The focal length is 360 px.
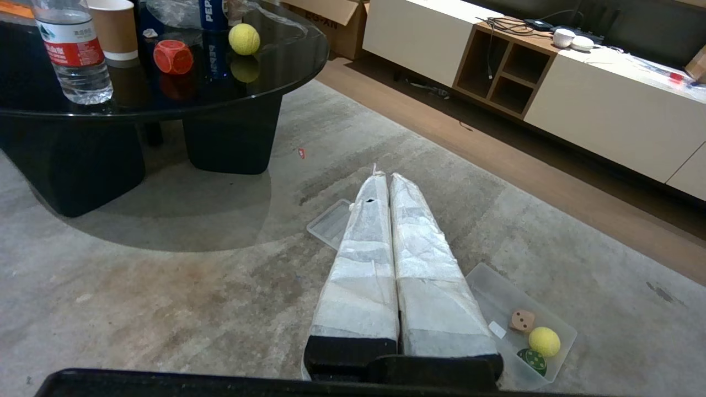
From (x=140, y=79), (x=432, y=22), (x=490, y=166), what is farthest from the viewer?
(x=432, y=22)

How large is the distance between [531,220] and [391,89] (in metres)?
1.071

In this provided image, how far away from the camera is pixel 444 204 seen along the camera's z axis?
123.5cm

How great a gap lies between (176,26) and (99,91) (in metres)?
0.408

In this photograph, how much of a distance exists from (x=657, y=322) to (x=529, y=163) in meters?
0.782

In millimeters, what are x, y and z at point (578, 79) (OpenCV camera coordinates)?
(903, -505, 1415)

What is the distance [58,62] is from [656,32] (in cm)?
224.5

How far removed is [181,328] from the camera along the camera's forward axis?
2.493ft

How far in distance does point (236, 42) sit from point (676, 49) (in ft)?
6.483

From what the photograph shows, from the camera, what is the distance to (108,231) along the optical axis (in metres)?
0.918

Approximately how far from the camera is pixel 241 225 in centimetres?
101.0

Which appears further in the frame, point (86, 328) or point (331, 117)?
point (331, 117)

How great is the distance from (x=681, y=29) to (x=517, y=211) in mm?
1241

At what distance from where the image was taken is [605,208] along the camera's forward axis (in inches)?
55.09

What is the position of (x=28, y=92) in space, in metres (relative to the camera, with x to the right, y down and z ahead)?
(-0.512, -0.178, 0.559)

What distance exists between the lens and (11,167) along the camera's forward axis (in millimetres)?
1031

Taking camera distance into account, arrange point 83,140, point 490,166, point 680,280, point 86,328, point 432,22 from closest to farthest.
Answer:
point 86,328, point 83,140, point 680,280, point 490,166, point 432,22

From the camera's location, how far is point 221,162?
1140 millimetres

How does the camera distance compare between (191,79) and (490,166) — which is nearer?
(191,79)

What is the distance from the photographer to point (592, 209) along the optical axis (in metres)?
1.377

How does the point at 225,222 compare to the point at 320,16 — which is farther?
the point at 320,16

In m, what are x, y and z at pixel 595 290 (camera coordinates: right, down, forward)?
(0.718, 0.252, 1.047)

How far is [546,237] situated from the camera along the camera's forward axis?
1.194 metres
